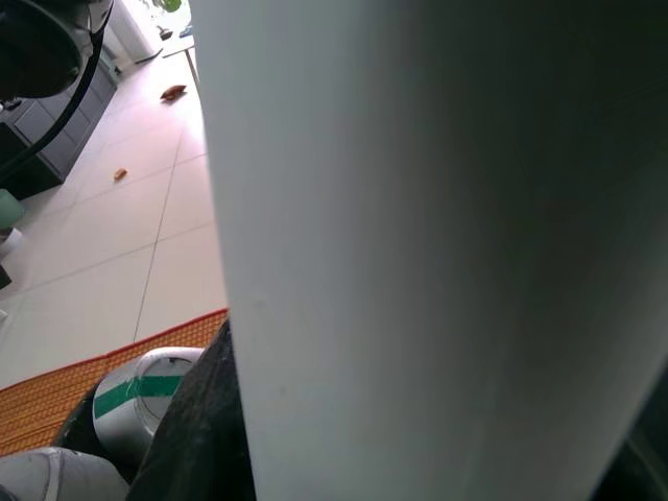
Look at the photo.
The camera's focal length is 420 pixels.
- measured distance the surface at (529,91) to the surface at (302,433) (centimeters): 5.9
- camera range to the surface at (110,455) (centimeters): 28.8
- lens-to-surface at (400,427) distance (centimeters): 6.4
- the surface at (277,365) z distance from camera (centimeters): 6.7
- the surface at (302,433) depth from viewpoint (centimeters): 6.8
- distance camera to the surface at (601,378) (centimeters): 6.2
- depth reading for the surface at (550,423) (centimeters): 6.4
